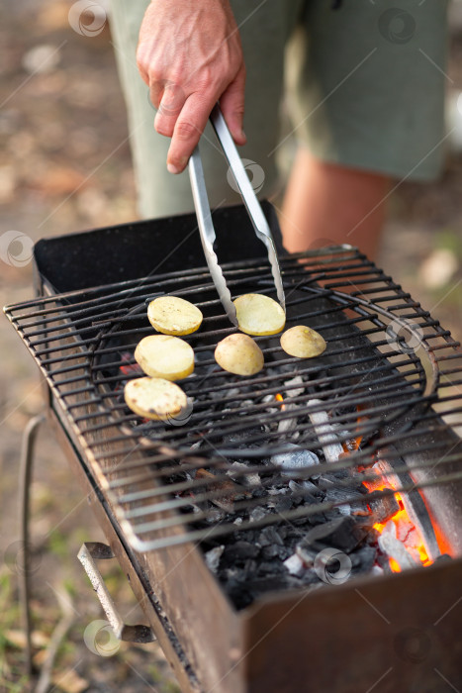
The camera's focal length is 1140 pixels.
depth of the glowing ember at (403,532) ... 97.8cm
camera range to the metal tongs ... 103.5cm
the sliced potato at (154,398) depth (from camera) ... 95.6cm
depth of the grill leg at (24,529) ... 123.9cm
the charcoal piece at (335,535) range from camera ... 91.7cm
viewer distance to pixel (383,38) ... 135.4cm
